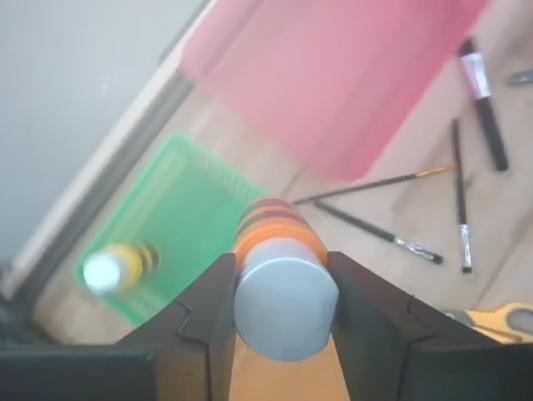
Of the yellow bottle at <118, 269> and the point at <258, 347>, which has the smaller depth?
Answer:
The point at <258, 347>
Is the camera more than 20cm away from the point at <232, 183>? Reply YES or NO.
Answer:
YES
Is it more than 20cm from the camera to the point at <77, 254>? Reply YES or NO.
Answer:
YES
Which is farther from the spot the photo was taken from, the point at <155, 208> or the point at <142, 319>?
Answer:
The point at <155, 208>
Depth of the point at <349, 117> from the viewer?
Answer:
36.4cm
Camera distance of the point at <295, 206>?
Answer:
35.7cm
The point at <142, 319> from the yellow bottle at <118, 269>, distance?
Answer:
7.0cm
